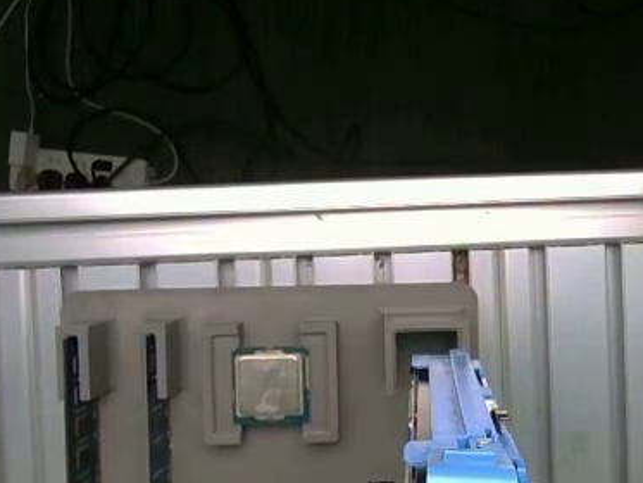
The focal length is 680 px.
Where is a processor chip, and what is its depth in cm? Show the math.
Position in the image: (271, 376)
Opposite edges: (270, 349), (270, 423)
Span in the image = 423 - 349 = 74 px
Physical span: about 3.6 cm
Depth = focal length * physical span / span in the image = 680 * 3.6 / 74 = 33.1 cm
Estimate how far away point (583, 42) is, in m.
1.197
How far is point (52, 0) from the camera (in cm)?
115.7
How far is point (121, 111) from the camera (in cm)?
116.1
